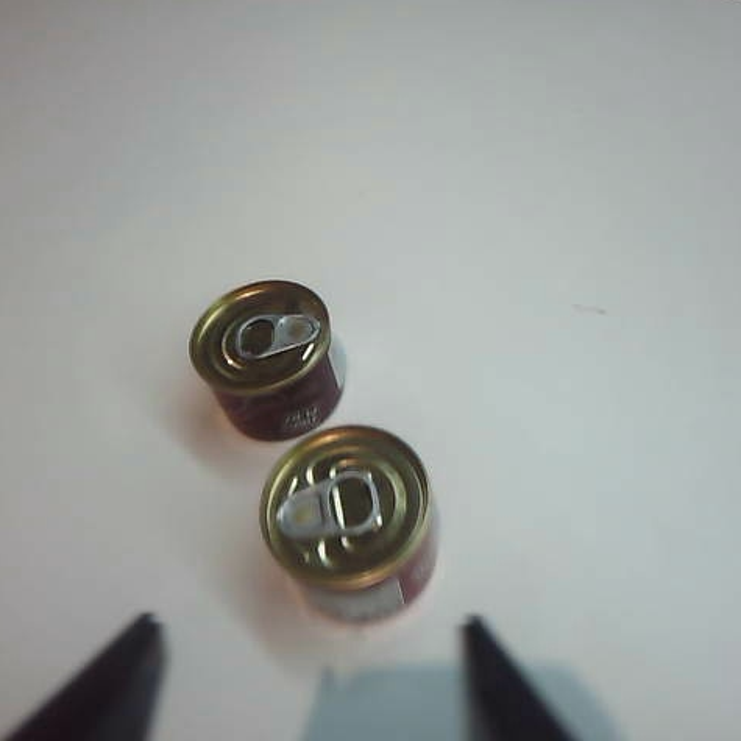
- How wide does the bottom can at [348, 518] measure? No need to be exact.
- 5 centimeters
